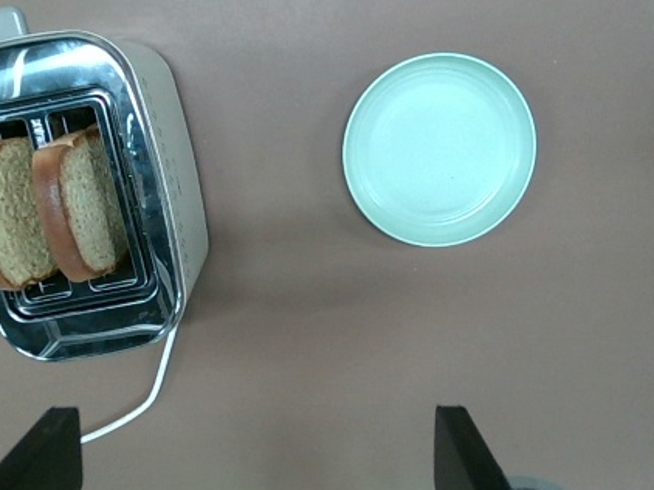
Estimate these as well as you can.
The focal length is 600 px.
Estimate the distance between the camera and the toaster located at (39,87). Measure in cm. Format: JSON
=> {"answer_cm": 43.0}
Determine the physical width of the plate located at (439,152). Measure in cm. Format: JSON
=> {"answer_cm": 19.8}
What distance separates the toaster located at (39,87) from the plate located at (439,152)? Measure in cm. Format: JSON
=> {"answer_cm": 39.0}
